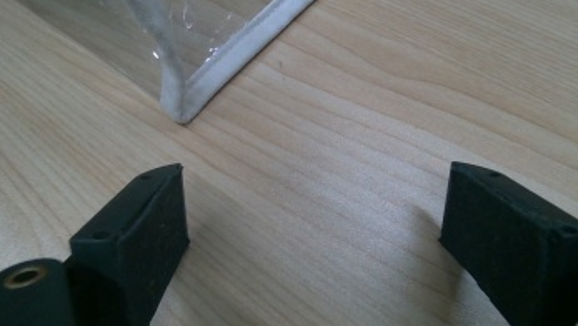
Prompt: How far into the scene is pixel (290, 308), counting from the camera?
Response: About 9.9 cm.

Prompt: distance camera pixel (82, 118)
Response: About 12.6 cm.

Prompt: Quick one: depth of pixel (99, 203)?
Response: About 11.2 cm.

